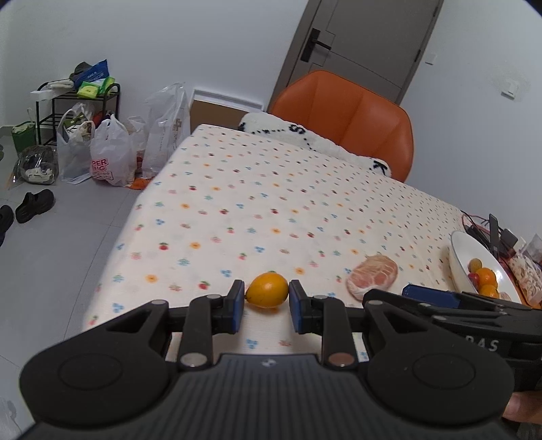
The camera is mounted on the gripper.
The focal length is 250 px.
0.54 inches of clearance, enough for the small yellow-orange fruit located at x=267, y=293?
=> no
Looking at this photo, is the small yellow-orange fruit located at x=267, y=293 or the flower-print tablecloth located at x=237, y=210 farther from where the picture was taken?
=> The flower-print tablecloth sits farther back.
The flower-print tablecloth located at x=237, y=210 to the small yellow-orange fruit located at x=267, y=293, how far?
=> Just about 11.8 centimetres.
